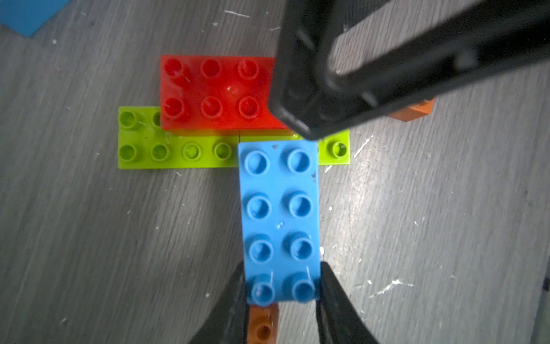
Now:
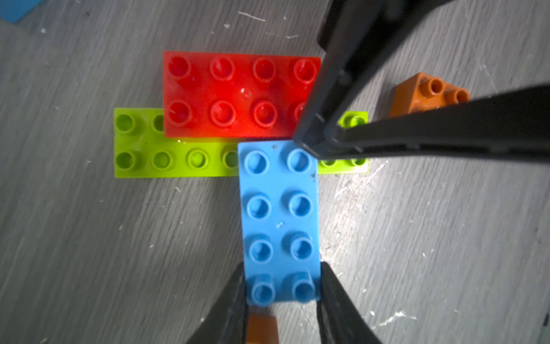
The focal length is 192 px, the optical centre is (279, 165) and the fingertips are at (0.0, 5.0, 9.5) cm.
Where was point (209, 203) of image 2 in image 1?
[207, 185]
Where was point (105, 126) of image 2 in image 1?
[111, 122]
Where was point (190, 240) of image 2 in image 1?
[192, 221]
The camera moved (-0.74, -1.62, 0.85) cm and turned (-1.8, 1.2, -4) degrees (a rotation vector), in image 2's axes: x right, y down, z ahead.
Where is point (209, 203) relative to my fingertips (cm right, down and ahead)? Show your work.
Same point in image 1: (207, 185)
Lens distortion: small
Corrected for the turn = (207, 185) rotated by (1.8, -1.2, 4) degrees = (202, 174)
Parallax in y = 174 − 203 = -29 px
Pixels from centre = 174 − 165 = 9 px
Depth = (focal length × move down − pixels from centre × move ahead) / parallax = (192 × (-1.62) − 9 × 0.85) / (-29) = (-311.04 − 7.65) / (-29) = -318.69 / (-29) = 11.0 cm
Right of the camera ≈ -4.0 cm
Down from the camera ≈ 2.0 cm
From the fingertips = (right, down, depth) − fingertips = (-4.0, 2.0, 11.0) − (0.0, 5.0, 9.5) = (-4.0, -3.0, 1.5) cm
Between the fingers? no
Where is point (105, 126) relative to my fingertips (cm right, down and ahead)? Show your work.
Same point in image 1: (111, 122)
Lens distortion: small
Corrected for the turn = (111, 122) rotated by (1.8, -1.2, 4) degrees = (106, 103)
Parallax in y = 103 − 126 = -23 px
Pixels from centre = 103 − 165 = -62 px
Depth = (focal length × move down − pixels from centre × move ahead) / parallax = (192 × (-1.62) − (-62) × 0.85) / (-23) = (-311.04 − (-52.7)) / (-23) = -258.34 / (-23) = 11.2 cm
Right of the camera ≈ -10.2 cm
Down from the camera ≈ -2.1 cm
From the fingertips = (right, down, depth) − fingertips = (-10.2, -2.1, 11.2) − (0.0, 5.0, 9.5) = (-10.2, -7.1, 1.7) cm
Between the fingers? no
